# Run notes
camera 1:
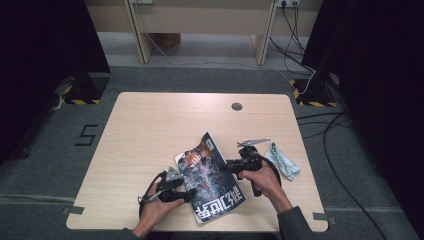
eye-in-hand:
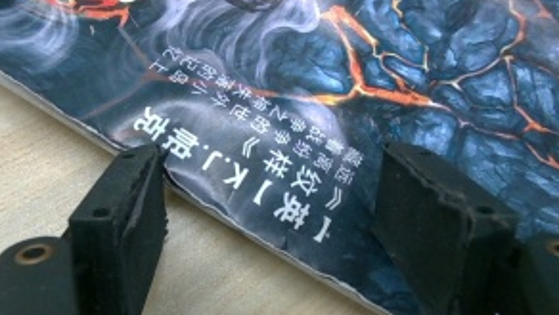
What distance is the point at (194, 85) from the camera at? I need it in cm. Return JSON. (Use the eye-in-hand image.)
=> {"value_cm": 10.0}
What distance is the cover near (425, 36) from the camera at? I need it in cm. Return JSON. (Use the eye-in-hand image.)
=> {"value_cm": 12.8}
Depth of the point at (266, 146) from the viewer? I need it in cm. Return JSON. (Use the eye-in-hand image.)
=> {"value_cm": 9.7}
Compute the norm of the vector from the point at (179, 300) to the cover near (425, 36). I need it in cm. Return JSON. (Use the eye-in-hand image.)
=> {"value_cm": 10.2}
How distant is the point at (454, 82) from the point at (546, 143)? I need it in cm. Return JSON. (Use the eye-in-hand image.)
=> {"value_cm": 2.8}
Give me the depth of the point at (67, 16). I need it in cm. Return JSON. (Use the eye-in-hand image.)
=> {"value_cm": 10.0}
